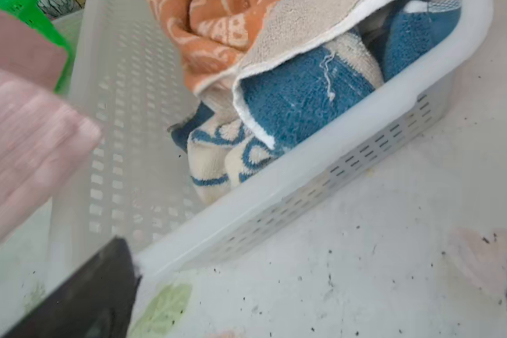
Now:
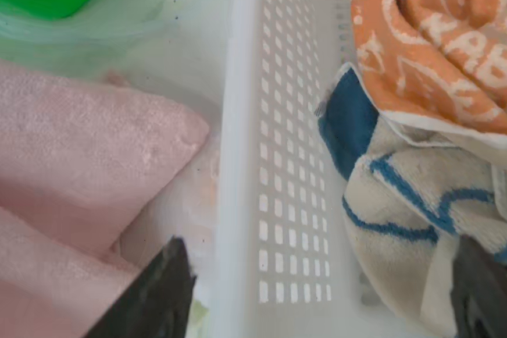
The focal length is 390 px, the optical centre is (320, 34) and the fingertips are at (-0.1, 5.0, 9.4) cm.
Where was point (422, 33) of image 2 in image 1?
[196, 33]
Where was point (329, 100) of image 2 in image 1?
[187, 120]
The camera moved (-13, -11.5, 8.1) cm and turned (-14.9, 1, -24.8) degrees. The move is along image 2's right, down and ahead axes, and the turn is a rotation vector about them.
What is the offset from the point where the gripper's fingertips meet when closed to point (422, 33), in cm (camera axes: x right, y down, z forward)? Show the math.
In image 1: (196, 33)
Lens distortion: small
Without the rotation = (196, 33) rotated by (14.9, -1, 24.8) degrees = (217, -126)
Disparity in x = 217 - 422 = -205 px
Pixels from centre = 217 - 320 = -103 px
Depth = (focal length × move right - pixels from centre × move ahead) / disparity = (390 × (-13) - (-103) × 8.1) / (-205) = (-5070 - (-834.3)) / (-205) = -4235.7 / (-205) = 20.7 cm
Right of the camera = (x - centre x) × depth / focal length = (422 - 320) × 20.7 / 390 = 5.4 cm
Down from the camera = (y - centre y) × depth / focal length = (33 - 34) × 20.7 / 390 = -0.1 cm
Offset = (right, down, depth) - fingertips = (5.4, -0.1, 20.7) - (-0.1, 5.0, 9.4) = (5.5, -5.1, 11.3) cm
Between the fingers? no
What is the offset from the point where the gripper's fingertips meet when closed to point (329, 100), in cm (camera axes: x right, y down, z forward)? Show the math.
In image 1: (187, 120)
Lens distortion: small
Without the rotation = (187, 120) rotated by (14.9, -1, 24.8) degrees = (178, -44)
Disparity in x = 178 - 329 = -151 px
Pixels from centre = 178 - 320 = -142 px
Depth = (focal length × move right - pixels from centre × move ahead) / disparity = (390 × (-13) - (-142) × 8.1) / (-151) = (-5070 - (-1150.2)) / (-151) = -3919.8 / (-151) = 26.0 cm
Right of the camera ≈ 0.6 cm
Down from the camera ≈ 4.1 cm
Offset = (right, down, depth) - fingertips = (0.6, 4.1, 26.0) - (-0.1, 5.0, 9.4) = (0.7, -0.9, 16.6) cm
Between the fingers? no
